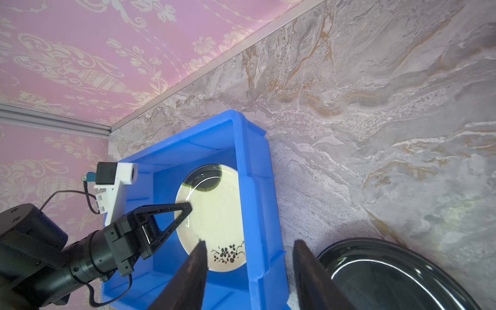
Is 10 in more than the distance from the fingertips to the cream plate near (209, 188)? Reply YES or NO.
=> YES
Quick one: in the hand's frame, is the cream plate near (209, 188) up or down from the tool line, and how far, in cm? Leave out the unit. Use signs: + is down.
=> 9.2
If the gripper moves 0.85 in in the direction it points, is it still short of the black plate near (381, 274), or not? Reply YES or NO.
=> YES
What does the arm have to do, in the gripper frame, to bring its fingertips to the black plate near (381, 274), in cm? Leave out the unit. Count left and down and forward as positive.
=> -14.1, 10.4, 5.0
